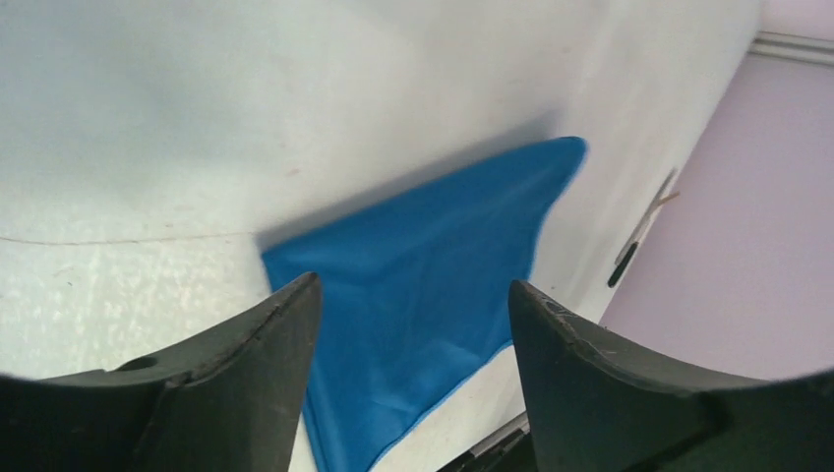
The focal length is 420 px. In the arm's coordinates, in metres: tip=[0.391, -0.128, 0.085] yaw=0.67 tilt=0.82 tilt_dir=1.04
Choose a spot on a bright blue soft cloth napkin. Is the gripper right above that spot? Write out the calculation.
Bright blue soft cloth napkin: pixel (418, 261)
Going straight down, the gripper lands at: (303, 213)
Gap right in the image ≈ 0.072 m
Gap up in the image ≈ -0.066 m
Image right, in the arm's axes = (cos(yaw), sin(yaw)) = (cos(0.67), sin(0.67)) = (0.784, 0.621)
Image up, in the arm's axes = (-sin(yaw), cos(yaw)) = (-0.621, 0.784)
Move = gap right * image right + gap up * image up = 0.072 * (0.784, 0.621) + (-0.066) * (-0.621, 0.784) = (0.097, -0.007) m
Target = tip + move = (0.391, -0.128) + (0.097, -0.007) = (0.488, -0.135) m
Length of the move = sqrt(0.097^2 + (-0.007)^2) = 0.097 m
Lined up (within 0.02 m)? 0.097 >= 0.02, so no
